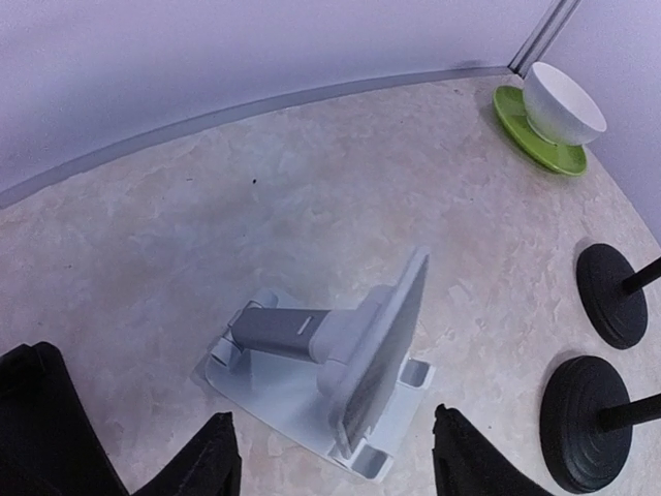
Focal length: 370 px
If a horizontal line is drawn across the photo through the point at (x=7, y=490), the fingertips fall above it.
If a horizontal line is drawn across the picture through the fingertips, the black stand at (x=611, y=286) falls above it.
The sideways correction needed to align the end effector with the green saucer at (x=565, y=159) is 0.28 meters right.
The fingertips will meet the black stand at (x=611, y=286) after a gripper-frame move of 0.27 meters right, 0.07 meters down and 0.17 meters forward.
